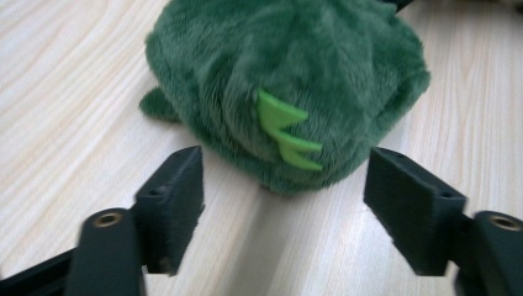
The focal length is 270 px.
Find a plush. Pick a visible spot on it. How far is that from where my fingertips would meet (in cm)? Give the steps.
Where the fingertips would meet: pixel (285, 163), depth ≈ 11.2 cm
Plush: pixel (292, 77), depth ≈ 11.0 cm
Ahead = object depth - fingertip depth = 11.0 - 11.2 = -0.2 cm
Right of the fingertips ≈ 0.3 cm
Down from the fingertips ≈ -3.6 cm
Distance = sqrt(ahead^2 + right^2 + down^2) = sqrt((-0.2)^2 + 0.3^2 + (-3.6)^2) = 3.6 cm
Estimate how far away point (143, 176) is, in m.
0.156
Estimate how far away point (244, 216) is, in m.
0.152
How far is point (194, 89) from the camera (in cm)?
13.5
